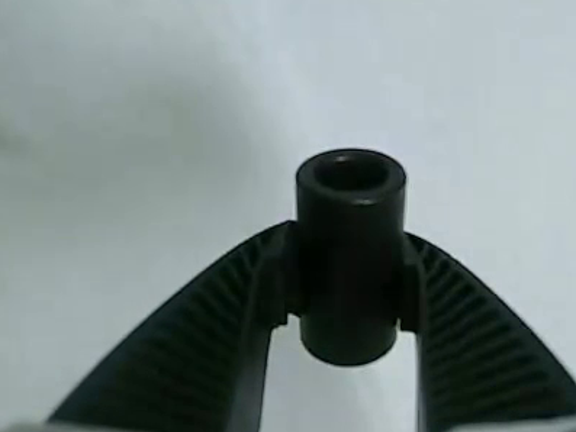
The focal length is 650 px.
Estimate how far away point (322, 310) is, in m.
0.127
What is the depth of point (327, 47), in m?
0.175
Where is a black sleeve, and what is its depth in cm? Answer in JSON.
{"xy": [350, 250], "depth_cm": 11.9}
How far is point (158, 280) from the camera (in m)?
0.187
